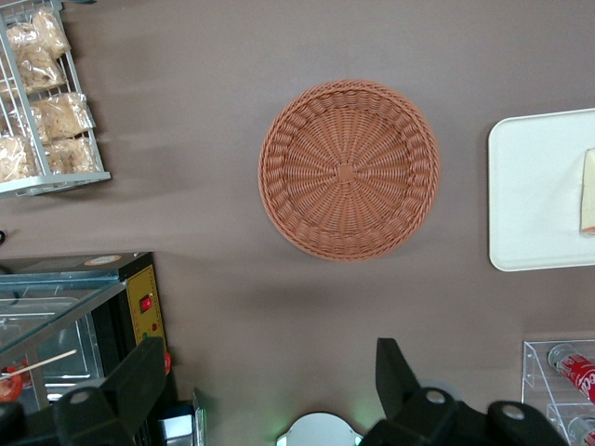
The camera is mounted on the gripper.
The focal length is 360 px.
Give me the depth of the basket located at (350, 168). 62.2 cm
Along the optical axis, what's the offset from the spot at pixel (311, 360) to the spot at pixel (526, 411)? -62.5 cm
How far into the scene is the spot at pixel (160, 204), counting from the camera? 68.2 cm
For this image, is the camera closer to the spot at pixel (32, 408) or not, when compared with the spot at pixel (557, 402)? Yep
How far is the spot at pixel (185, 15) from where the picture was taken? 60.9 cm
